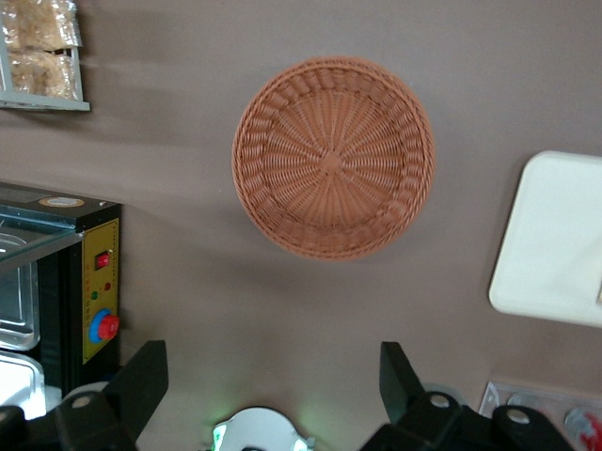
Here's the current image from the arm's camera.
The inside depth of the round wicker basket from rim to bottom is 0.046 m.
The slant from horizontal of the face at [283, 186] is 2°.
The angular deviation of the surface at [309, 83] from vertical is 33°.
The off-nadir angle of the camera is 15°.
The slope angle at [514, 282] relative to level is 1°.
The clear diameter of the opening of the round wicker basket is 0.274 m.
